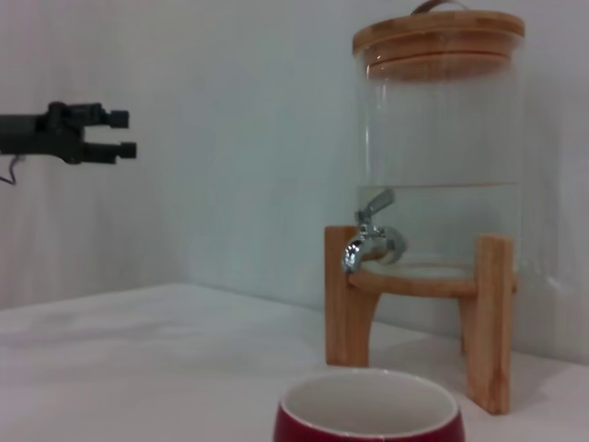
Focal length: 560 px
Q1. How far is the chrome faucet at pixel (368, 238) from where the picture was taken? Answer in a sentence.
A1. The camera sees the chrome faucet at pixel (368, 238) at a depth of 47.8 cm.

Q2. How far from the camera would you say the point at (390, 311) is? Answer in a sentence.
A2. The distance from the camera to the point at (390, 311) is 75.2 cm.

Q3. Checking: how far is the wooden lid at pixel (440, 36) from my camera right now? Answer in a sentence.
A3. Relative to the camera, the wooden lid at pixel (440, 36) sits at a depth of 45.8 cm.

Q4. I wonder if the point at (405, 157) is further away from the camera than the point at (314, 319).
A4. Nope.

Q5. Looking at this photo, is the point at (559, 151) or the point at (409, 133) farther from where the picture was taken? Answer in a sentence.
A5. Measured from the camera, the farther of the point at (559, 151) and the point at (409, 133) is the point at (559, 151).

